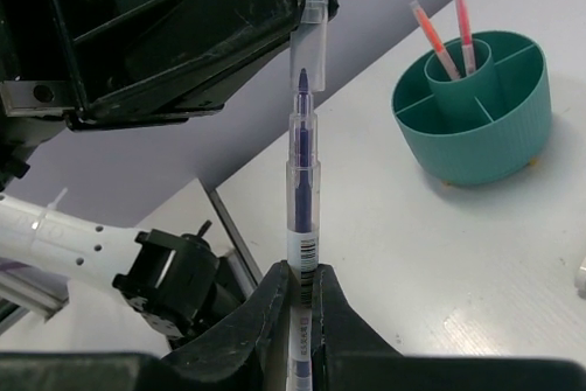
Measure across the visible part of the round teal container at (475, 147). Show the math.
Actual size ≈ 13.4 cm
Edge pixels: (406, 138), (547, 82)
Size in the image = √((547 − 406)² + (138 − 82)²) = 152 px
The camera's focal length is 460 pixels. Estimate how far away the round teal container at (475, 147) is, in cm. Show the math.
Distance from the camera = focal length × actual size ÷ size in the image = 460 × 13.4 ÷ 152 = 40.6 cm
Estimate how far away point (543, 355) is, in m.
0.36
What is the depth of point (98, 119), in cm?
15.3
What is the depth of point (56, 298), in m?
0.71
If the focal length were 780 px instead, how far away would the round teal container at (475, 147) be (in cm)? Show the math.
Distance from the camera = focal length × actual size ÷ size in the image = 780 × 13.4 ÷ 152 = 68.8 cm
